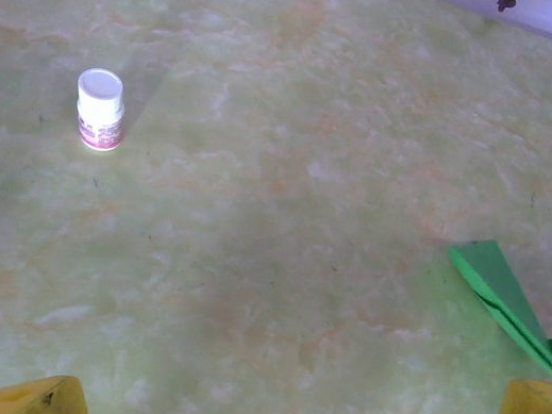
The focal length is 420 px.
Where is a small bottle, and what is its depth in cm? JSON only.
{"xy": [101, 88], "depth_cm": 25.4}
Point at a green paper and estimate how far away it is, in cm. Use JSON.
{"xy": [480, 261], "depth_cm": 37.6}
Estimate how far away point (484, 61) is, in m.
0.539
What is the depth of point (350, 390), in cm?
28.9
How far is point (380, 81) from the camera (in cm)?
44.1
